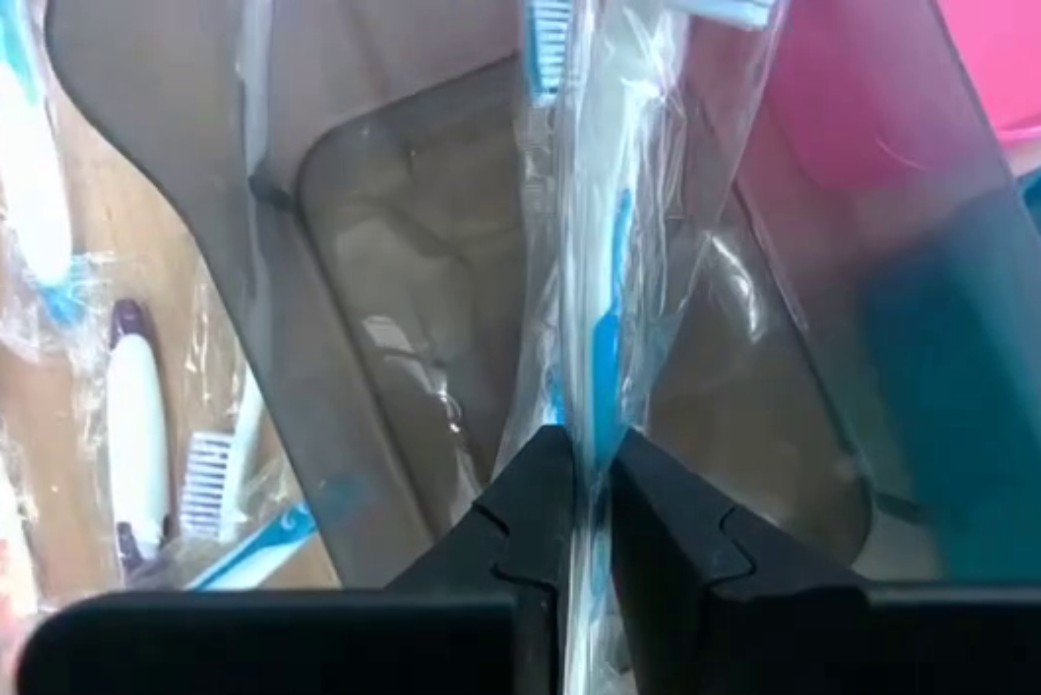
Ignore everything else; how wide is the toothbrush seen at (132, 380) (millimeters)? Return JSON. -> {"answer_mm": 14}
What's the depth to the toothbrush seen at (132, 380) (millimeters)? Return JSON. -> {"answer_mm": 174}
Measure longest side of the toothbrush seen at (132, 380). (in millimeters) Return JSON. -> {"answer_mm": 71}
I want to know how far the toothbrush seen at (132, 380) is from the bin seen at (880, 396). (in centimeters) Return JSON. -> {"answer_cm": 21}
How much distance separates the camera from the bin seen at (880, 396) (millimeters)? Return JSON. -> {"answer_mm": 178}
